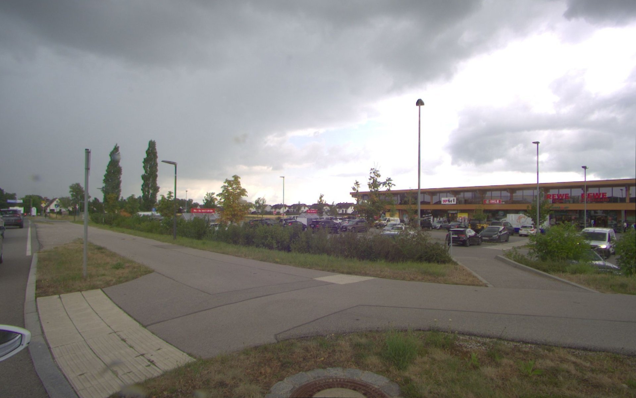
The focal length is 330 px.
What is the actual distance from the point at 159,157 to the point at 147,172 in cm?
481

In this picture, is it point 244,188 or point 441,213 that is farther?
point 441,213

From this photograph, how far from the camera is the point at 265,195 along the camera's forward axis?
57520 millimetres

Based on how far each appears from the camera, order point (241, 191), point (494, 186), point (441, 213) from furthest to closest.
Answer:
point (441, 213), point (494, 186), point (241, 191)

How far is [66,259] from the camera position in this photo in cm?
894

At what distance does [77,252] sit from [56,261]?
2.24 meters

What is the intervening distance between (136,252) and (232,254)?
3347 mm

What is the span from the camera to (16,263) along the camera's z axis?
351 inches

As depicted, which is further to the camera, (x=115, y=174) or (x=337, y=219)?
(x=115, y=174)

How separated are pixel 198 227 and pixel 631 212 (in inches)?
2432

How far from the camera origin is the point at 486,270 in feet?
30.3

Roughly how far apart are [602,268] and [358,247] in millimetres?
7165

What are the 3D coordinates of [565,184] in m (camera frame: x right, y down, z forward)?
(43.26, -3.49, 56.85)

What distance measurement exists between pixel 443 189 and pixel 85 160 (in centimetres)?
7430

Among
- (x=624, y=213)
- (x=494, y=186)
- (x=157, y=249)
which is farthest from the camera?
(x=494, y=186)

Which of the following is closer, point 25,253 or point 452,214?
point 25,253

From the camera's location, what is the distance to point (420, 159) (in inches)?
672

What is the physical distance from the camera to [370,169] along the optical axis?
15169mm

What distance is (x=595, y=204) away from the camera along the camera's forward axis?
4919cm

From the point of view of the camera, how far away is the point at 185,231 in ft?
77.0

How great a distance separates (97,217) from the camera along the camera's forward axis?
177 ft

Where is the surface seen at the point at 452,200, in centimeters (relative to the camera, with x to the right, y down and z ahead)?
(2701, -86, 6536)

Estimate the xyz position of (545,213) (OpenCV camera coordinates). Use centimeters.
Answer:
(1879, 67, 2695)
